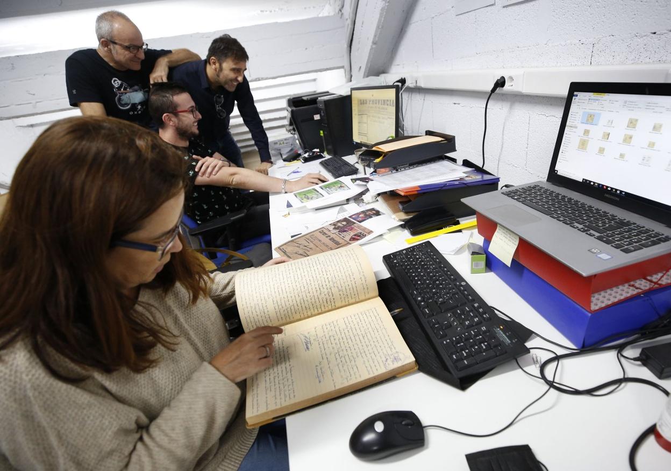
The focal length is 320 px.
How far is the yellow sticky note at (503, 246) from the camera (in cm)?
73.3
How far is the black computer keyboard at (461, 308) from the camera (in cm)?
65.1
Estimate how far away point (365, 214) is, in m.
1.247
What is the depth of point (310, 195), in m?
1.511
